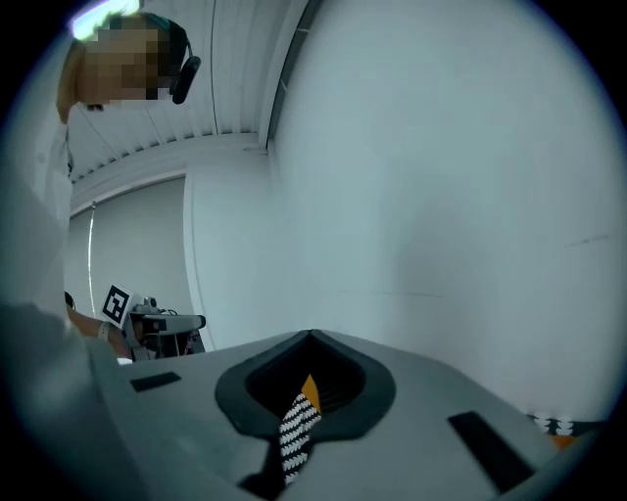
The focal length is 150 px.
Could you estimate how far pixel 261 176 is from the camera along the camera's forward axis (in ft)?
5.213

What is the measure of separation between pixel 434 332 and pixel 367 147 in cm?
60.6

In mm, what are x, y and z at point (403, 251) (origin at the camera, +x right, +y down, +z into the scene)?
(256, 2, 386)

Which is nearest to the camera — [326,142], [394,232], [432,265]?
[432,265]

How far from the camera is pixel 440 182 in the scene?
25.9cm

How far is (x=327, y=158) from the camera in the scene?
676 millimetres

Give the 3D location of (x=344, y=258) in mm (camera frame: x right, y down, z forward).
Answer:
(140, 35, 664)

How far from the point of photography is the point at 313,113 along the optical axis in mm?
724

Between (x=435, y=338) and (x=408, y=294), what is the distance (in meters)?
0.145

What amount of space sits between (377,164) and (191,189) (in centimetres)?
178.1

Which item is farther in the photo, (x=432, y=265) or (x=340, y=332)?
(x=340, y=332)

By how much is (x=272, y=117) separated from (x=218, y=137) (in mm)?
714

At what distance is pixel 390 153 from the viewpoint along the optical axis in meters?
0.365

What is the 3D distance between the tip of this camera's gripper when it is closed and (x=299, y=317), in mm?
1391

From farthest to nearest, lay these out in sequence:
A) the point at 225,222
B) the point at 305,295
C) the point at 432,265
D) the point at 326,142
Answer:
the point at 225,222
the point at 305,295
the point at 326,142
the point at 432,265

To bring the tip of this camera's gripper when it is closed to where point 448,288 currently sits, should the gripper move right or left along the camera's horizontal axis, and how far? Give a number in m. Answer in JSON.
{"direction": "right", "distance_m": 0.321}

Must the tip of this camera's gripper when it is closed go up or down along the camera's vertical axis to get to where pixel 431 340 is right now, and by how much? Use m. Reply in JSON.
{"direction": "down", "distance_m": 0.187}

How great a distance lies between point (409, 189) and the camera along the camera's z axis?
1.108 feet

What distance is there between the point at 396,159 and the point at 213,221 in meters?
1.566

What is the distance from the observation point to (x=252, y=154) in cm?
160.1

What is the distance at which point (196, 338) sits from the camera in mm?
1095

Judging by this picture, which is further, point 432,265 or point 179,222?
point 179,222

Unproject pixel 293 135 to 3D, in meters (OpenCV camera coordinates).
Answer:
(-0.167, -0.958, 1.038)

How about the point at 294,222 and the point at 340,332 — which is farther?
the point at 294,222

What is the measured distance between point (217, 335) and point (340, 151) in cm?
167.1

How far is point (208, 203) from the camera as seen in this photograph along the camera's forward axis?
4.305 feet

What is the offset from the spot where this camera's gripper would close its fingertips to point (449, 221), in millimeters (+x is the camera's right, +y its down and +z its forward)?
(309, -119, 152)
